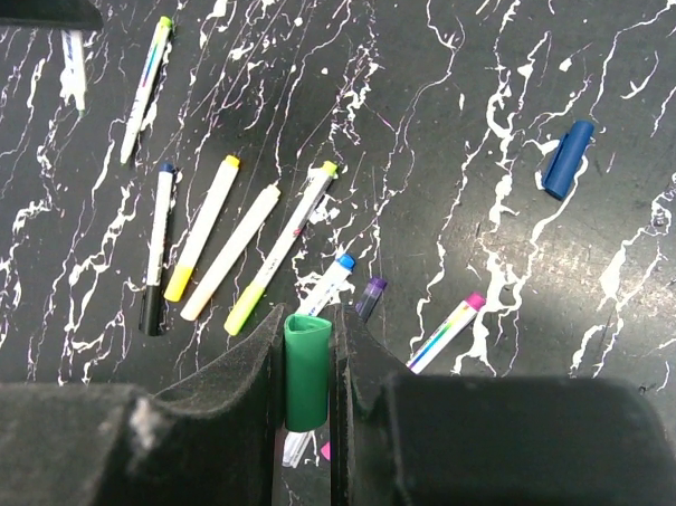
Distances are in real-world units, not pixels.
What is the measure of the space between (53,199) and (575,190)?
450 mm

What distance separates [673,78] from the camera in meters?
0.23

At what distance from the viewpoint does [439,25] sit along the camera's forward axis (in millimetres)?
284

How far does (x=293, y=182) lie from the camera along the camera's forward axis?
317 mm

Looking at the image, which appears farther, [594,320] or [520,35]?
[520,35]

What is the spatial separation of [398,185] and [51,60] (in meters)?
0.40

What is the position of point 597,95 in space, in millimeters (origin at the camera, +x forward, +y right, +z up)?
(243, 143, 87)

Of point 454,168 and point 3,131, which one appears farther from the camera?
point 3,131

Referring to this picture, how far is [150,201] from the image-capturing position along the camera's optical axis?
14.68 inches

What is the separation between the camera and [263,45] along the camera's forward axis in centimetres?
33.9

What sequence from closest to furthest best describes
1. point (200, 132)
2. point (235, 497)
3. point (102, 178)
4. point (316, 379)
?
point (235, 497), point (316, 379), point (200, 132), point (102, 178)

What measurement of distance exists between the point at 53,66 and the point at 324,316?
39.4 centimetres

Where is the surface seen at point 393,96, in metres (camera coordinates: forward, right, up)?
(0.292, 0.037, 0.103)

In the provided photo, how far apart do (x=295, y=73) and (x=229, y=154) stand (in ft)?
0.26

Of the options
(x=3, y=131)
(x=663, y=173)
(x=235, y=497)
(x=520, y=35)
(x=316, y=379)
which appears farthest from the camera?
(x=3, y=131)

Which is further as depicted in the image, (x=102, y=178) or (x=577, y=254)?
(x=102, y=178)

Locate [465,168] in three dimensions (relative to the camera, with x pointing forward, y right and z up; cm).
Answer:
(26.9, 7.8, 5.2)

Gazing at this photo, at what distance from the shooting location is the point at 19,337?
0.43m

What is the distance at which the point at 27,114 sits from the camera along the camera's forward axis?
0.46 meters

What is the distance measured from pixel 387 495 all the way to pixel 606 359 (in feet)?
0.77

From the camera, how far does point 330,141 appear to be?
30.8cm

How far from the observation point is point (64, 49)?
439 millimetres

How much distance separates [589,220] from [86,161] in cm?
41.7
